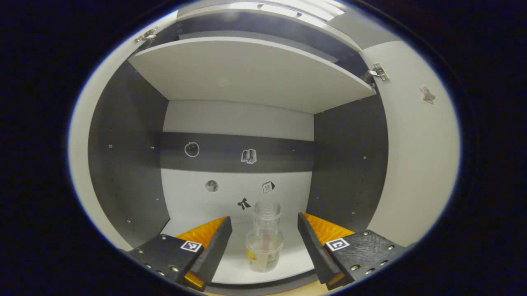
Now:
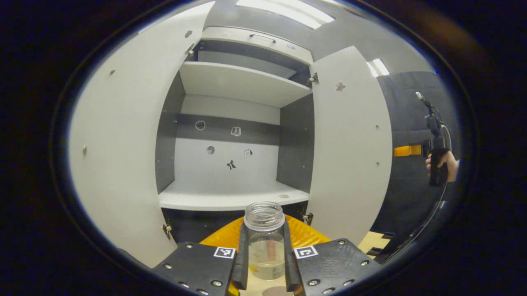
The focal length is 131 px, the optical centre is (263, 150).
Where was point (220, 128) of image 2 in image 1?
[223, 152]
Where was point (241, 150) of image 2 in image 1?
[258, 183]
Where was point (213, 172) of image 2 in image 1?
[218, 215]
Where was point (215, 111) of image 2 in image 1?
[213, 125]
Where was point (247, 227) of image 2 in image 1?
on the gripper
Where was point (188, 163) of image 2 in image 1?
[182, 204]
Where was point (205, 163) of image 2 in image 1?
[206, 204]
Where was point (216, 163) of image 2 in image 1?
[222, 204]
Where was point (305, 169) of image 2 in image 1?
[353, 219]
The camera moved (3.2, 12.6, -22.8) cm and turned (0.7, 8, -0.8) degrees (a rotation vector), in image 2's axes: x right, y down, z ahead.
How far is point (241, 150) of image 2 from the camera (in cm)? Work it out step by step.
Same point in image 1: (258, 183)
Lens distortion: too large to triangulate
Depth by eye: about 62.5 cm
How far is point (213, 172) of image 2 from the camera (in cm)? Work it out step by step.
Same point in image 1: (218, 215)
Lens distortion: too large to triangulate
Depth by eye: about 56.2 cm
